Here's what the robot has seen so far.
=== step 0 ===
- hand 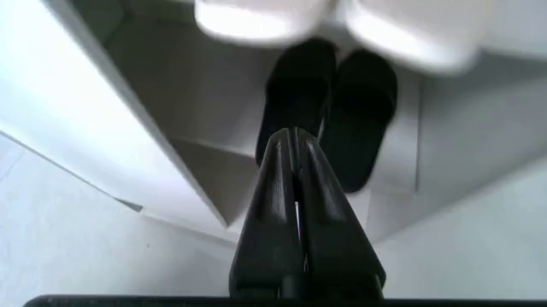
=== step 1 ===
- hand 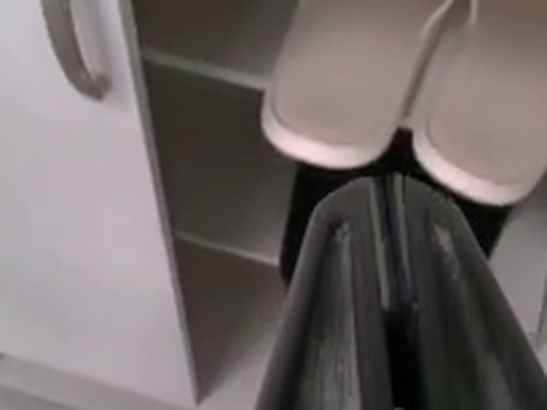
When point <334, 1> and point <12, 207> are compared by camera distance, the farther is point <12, 207>.
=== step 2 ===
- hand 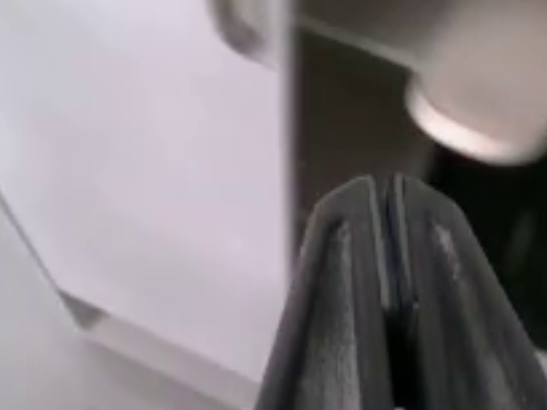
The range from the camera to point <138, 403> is 103.2 centimetres.
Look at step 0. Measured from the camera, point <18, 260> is 64.8 centimetres away.
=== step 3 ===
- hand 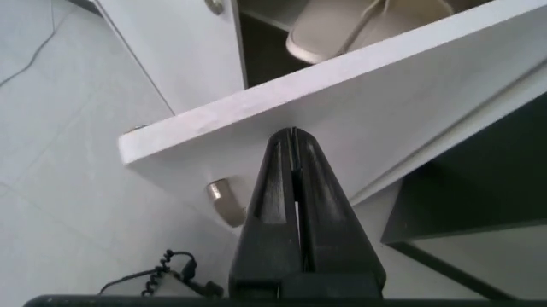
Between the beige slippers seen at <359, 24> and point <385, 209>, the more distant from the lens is point <385, 209>.
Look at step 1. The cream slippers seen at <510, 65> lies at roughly 48.2 centimetres from the camera.
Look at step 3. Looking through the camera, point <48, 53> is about 110.1 centimetres away.
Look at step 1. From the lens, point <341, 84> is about 48.1 centimetres away.
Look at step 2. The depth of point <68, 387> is 104.4 centimetres.
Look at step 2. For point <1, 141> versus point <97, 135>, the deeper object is point <1, 141>.
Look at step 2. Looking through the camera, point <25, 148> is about 64.3 centimetres away.
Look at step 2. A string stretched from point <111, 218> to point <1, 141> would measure 9.9 centimetres.
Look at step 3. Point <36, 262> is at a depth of 90.6 centimetres.
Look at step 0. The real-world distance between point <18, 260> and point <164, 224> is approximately 35.5 centimetres.
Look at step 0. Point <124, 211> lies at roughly 66.5 centimetres from the camera.
